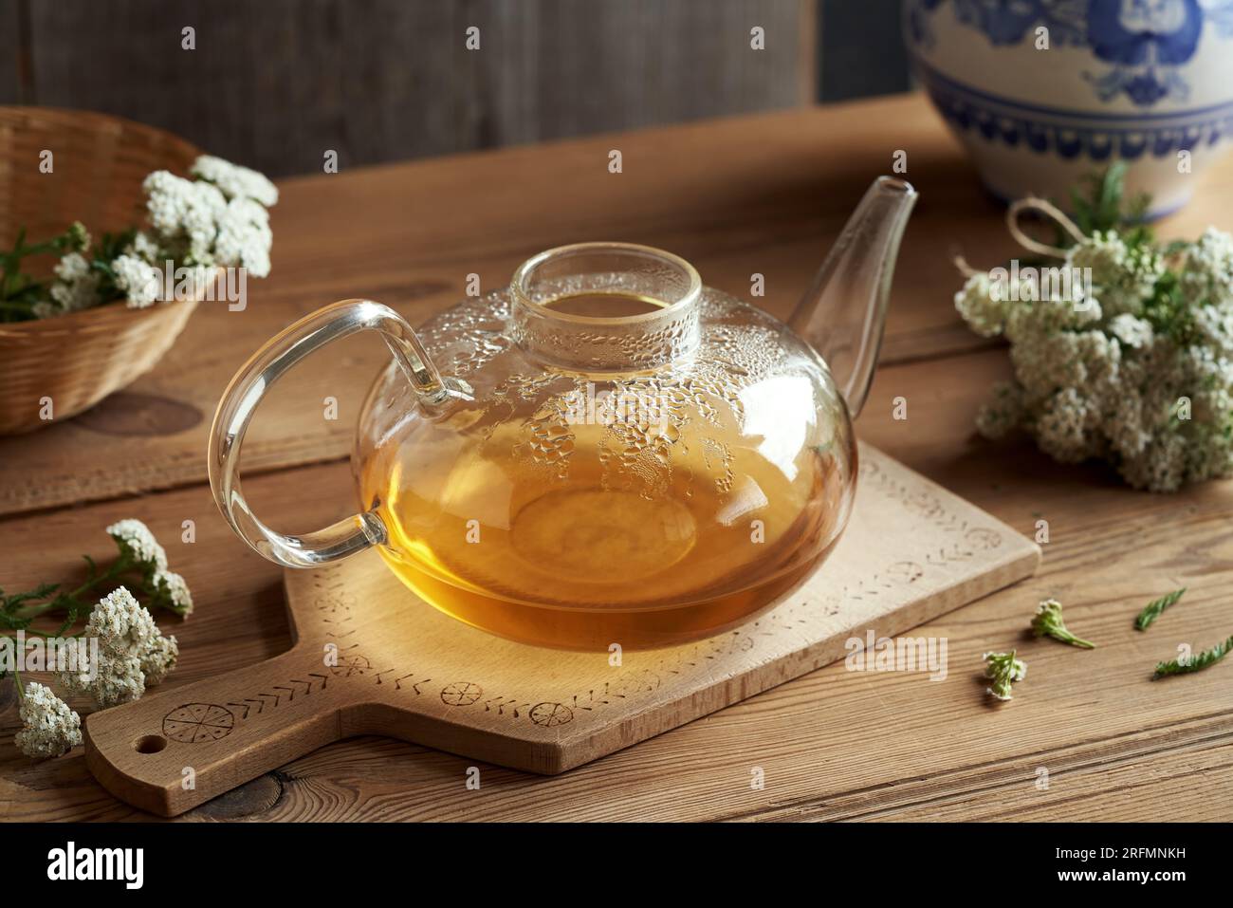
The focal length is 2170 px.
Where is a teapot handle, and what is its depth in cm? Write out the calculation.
Location: (263, 381)
Endpoints: (253, 546), (364, 300)
Size in pixels = sqrt((364 - 253)^2 + (546 - 300)^2) = 270 px
True size ≈ 7.9 cm
Distance from the camera = focal length * true size / size in pixels = 2170 * 7.9 / 270 = 63.5 cm
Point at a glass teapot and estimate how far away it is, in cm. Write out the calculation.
Location: (599, 438)
Endpoints: (220, 508), (866, 389)
Size in pixels = sqrt((866 - 220)^2 + (508 - 389)^2) = 657 px
True size ≈ 19.7 cm
Distance from the camera = focal length * true size / size in pixels = 2170 * 19.7 / 657 = 65.1 cm
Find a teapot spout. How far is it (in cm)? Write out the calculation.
Location: (857, 290)
Endpoints: (852, 416), (887, 176)
Size in pixels = sqrt((887 - 852)^2 + (416 - 176)^2) = 243 px
True size ≈ 8.3 cm
Distance from the camera = focal length * true size / size in pixels = 2170 * 8.3 / 243 = 74.1 cm
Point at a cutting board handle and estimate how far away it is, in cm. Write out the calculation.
Location: (213, 731)
Endpoints: (93, 771), (340, 693)
Size in pixels = sqrt((340 - 93)^2 + (771 - 693)^2) = 259 px
True size ≈ 7.5 cm
Distance from the camera = focal length * true size / size in pixels = 2170 * 7.5 / 259 = 62.8 cm
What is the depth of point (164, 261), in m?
0.753
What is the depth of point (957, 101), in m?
0.954
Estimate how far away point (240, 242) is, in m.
0.756
